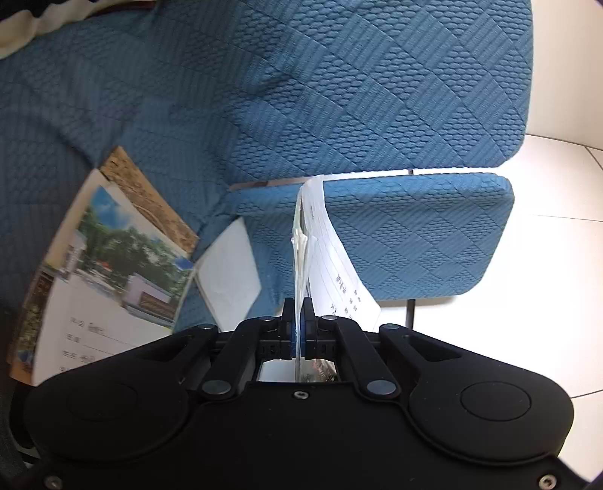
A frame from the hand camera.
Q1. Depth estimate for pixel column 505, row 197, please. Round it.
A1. Roughly 15 inches from the viewpoint.

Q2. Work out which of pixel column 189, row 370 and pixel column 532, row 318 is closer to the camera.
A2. The closer one is pixel column 189, row 370.

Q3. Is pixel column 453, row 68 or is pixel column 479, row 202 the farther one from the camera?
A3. Pixel column 479, row 202, it's more distant.

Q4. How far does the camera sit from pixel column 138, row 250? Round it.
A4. Estimated at 10 inches.

